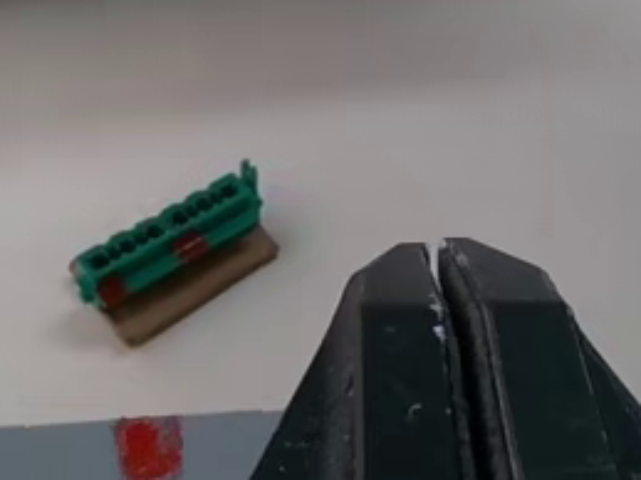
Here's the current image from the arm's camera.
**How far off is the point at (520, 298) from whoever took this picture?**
approx. 0.076 m

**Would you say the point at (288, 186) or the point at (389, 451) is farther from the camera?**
the point at (288, 186)

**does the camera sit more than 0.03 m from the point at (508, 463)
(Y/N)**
Y

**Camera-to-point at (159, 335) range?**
approx. 0.215 m

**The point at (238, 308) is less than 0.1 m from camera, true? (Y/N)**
N

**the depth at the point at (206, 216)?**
approx. 0.214 m

